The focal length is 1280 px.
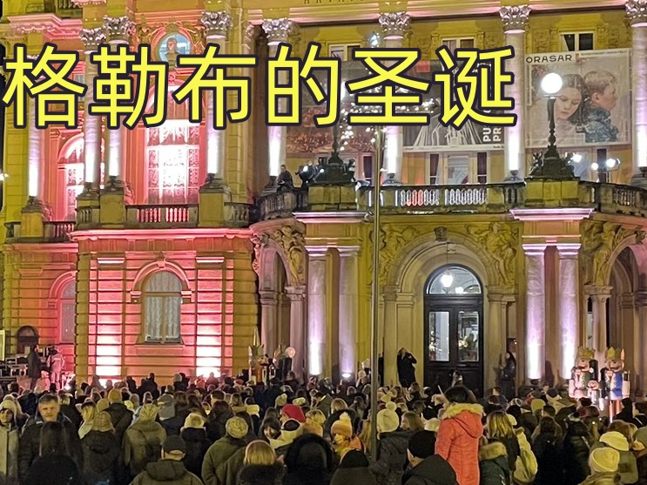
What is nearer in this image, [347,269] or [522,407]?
[522,407]

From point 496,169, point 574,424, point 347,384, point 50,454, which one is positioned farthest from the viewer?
point 496,169

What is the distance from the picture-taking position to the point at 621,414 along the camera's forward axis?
18.9 m

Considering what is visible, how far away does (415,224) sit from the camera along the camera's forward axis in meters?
37.5

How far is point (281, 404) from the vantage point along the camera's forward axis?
16.4 metres

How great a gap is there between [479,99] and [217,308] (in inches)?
422

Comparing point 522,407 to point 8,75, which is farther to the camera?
point 8,75

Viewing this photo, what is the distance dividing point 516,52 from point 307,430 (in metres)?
32.3

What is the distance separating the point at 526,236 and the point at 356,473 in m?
28.1

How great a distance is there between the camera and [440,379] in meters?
35.9

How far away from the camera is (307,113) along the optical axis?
4249cm

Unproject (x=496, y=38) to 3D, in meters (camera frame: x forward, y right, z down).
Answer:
(42.87, 5.64, -6.71)

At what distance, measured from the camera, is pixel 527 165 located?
41.3 m

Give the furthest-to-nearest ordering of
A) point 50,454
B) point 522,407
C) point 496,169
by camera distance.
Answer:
point 496,169
point 522,407
point 50,454

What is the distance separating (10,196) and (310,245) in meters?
14.5

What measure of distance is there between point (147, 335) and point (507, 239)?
12.6 meters

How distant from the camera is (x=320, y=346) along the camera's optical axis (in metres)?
37.0

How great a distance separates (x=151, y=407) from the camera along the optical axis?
14.9 metres

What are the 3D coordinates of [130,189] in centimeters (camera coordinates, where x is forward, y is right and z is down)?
(4286, -654, -180)

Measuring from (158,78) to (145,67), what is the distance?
30.0 ft

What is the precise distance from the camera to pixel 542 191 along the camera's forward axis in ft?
118

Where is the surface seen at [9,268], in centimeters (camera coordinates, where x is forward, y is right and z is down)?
(4520, -1129, 94)

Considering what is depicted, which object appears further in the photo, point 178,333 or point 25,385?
point 178,333
